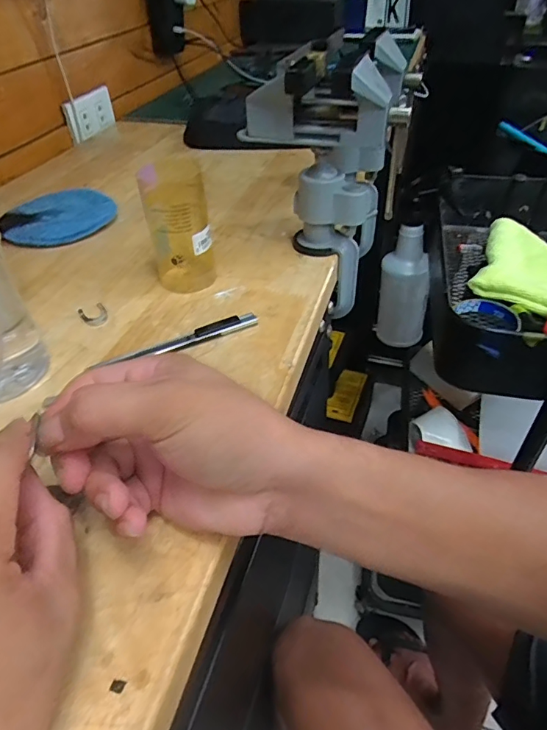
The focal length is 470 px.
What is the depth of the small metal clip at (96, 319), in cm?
38.9
